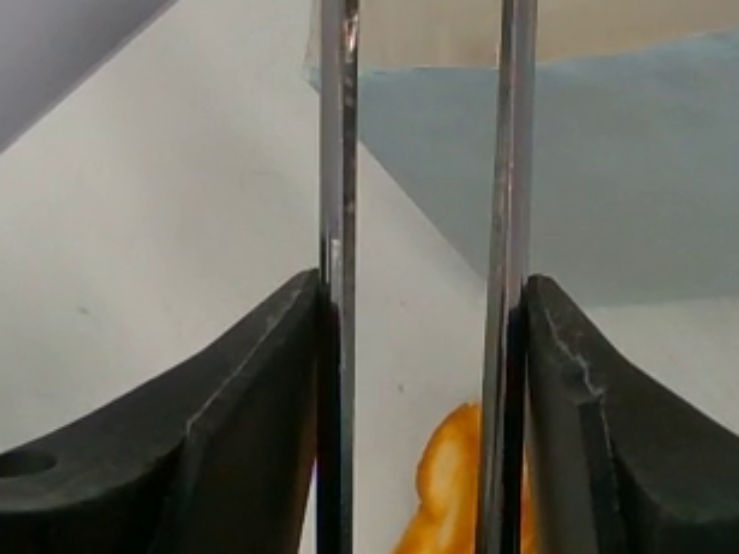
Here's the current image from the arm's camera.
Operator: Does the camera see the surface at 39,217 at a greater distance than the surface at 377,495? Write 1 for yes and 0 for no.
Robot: 1
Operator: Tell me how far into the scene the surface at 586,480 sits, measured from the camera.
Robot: about 7.5 cm
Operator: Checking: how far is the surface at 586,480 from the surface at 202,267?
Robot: about 54.5 cm
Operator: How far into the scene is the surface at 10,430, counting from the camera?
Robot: about 62.1 cm
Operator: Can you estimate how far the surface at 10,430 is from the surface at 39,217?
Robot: about 14.6 cm
